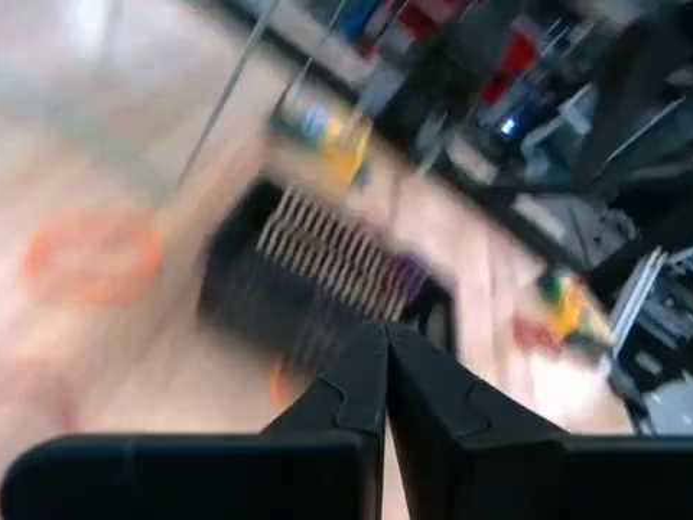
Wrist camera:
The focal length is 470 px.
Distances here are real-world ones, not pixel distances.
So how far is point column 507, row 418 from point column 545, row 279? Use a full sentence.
The vector from point column 507, row 418 to point column 545, row 279 has a length of 569mm.

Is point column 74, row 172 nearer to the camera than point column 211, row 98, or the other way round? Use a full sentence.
Of point column 211, row 98 and point column 74, row 172, nearest the camera position is point column 74, row 172.

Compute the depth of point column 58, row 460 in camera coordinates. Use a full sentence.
Seen from the camera, point column 58, row 460 lies at a depth of 34mm.

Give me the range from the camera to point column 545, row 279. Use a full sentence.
Looking through the camera, point column 545, row 279 is about 584mm away.

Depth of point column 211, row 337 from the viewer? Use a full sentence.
Point column 211, row 337 sits 260mm from the camera.

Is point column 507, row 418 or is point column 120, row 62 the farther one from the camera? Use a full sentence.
Of point column 507, row 418 and point column 120, row 62, the more distant from the viewpoint is point column 120, row 62.

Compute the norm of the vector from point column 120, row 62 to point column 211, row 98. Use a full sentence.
distance from point column 120, row 62 to point column 211, row 98 is roughly 78mm

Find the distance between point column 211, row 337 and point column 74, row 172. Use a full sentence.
The actual distance between point column 211, row 337 and point column 74, row 172 is close to 132mm.

